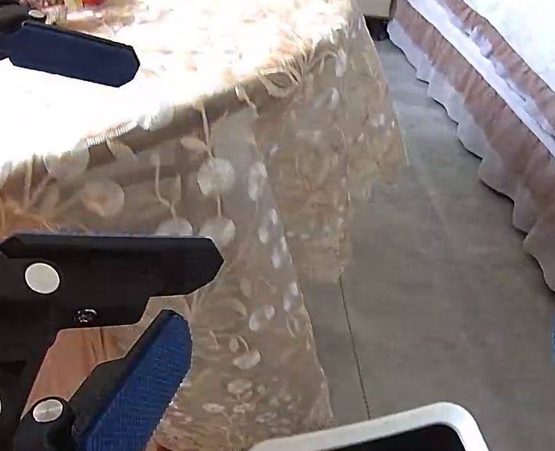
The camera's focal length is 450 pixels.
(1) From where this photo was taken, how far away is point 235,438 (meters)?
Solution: 0.480 m.
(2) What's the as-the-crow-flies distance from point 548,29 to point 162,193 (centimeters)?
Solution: 84.4 cm.
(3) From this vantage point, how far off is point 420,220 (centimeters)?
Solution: 94.5 cm.
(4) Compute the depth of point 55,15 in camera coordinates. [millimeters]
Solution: 319 mm.
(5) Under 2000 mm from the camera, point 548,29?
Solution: Yes.
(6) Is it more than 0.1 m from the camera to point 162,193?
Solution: Yes.
